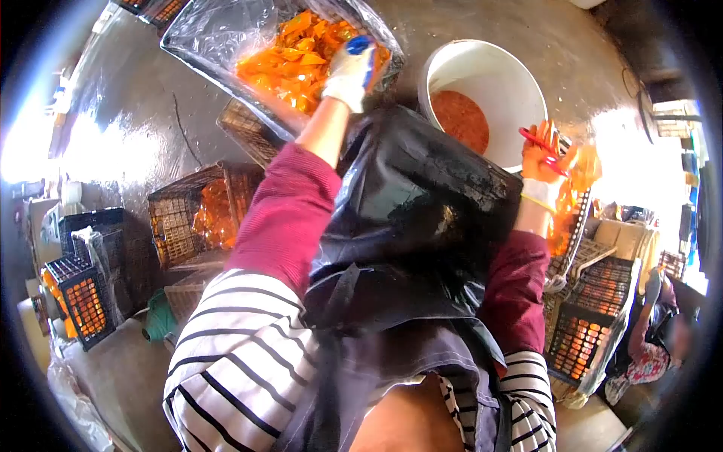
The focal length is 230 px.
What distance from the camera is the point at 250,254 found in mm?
191

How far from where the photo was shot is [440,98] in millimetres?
640

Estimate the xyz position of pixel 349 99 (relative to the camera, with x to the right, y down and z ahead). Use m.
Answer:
(-0.020, -0.179, 0.313)

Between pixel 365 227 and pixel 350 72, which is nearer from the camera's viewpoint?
pixel 350 72

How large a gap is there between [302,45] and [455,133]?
51.4 cm

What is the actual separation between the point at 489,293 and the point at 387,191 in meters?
0.22

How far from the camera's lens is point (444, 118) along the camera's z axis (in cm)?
65.1

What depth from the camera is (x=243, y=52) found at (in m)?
0.36

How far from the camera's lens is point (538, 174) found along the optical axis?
0.29 metres

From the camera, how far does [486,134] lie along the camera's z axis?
2.201 ft

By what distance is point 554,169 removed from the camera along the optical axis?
0.27m

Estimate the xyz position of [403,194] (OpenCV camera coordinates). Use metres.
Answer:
(0.063, -0.039, 0.360)

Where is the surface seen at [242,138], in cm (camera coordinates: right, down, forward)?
(-32.3, -22.0, 53.8)

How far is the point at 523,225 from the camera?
0.986ft

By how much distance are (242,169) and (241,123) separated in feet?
0.53

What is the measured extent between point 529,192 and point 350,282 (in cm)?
31.3

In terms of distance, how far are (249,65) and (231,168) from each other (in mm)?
304

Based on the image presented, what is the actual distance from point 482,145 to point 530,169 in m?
0.42

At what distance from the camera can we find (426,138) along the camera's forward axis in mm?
321
